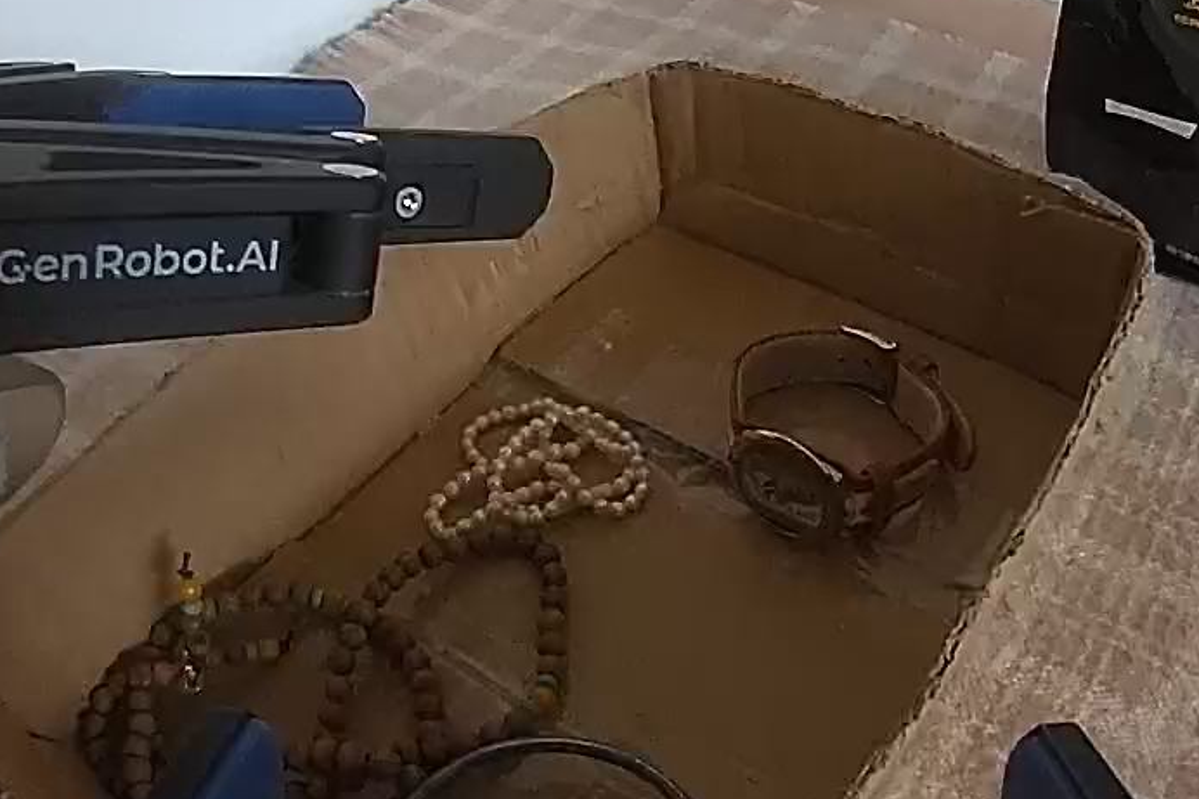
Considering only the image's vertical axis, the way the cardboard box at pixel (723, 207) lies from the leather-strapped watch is up.
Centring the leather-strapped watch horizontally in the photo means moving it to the left.
